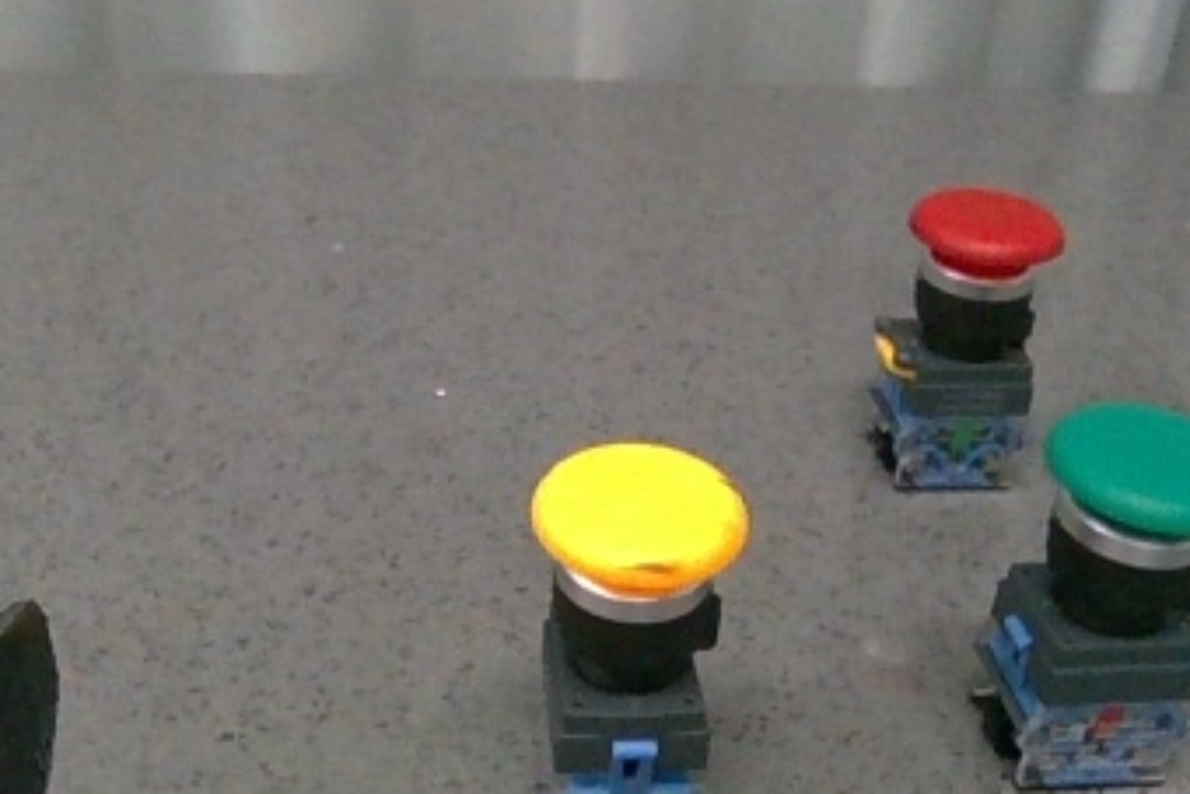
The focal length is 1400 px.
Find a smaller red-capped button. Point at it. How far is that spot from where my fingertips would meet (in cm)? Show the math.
Where the fingertips would meet: pixel (620, 596), depth: about 10.2 cm
Smaller red-capped button: pixel (981, 232), depth: about 34.7 cm
Ahead = object depth - fingertip depth = 34.7 - 10.2 = 24.5 cm
Right of the fingertips: about 11.5 cm
Down from the fingertips: about -4.6 cm
Distance = sqrt(ahead^2 + right^2 + down^2) = sqrt(24.5^2 + 11.5^2 + (-4.6)^2) = 27.5 cm
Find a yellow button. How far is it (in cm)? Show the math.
Pixel: (645, 522)
Opposite edges: (533, 519), (747, 519)
Size in pixels = 747 - 533 = 214 px
Real size: about 3.7 cm
Depth = focal length * real size / size in pixels = 1400 * 3.7 / 214 = 24.2 cm
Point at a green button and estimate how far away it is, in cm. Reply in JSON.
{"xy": [1153, 470], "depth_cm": 26.1}
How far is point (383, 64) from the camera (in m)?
0.675
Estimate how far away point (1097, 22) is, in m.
0.660
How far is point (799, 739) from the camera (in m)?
0.299
